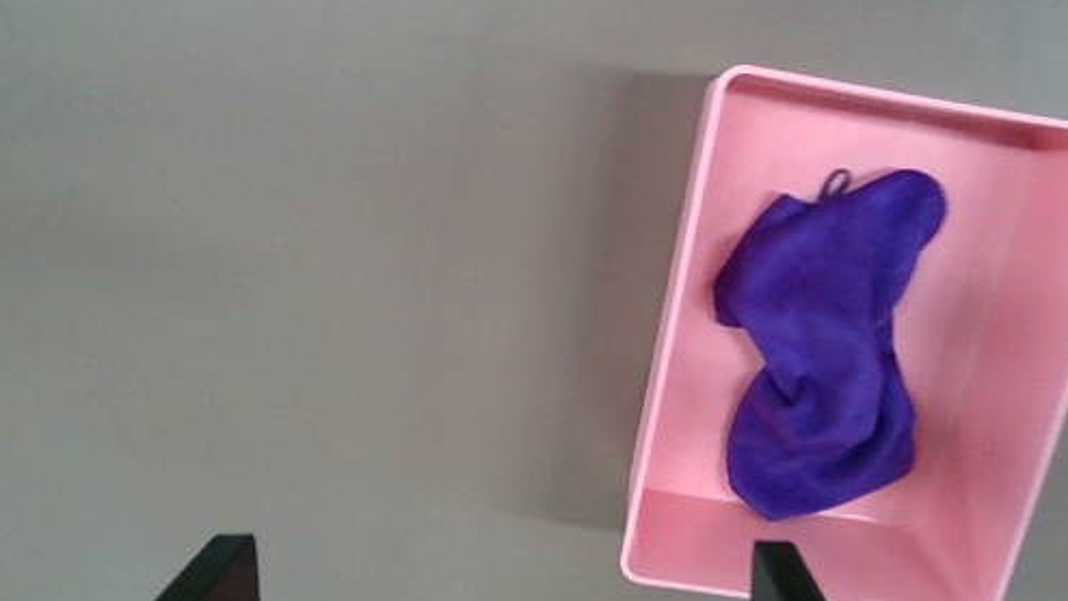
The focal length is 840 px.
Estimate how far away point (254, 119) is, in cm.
55.6
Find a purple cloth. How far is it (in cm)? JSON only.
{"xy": [816, 277], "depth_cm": 54.5}
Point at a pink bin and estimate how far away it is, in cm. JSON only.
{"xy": [1004, 303], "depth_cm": 56.4}
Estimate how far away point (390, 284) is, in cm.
58.3
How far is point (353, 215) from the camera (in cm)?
57.1
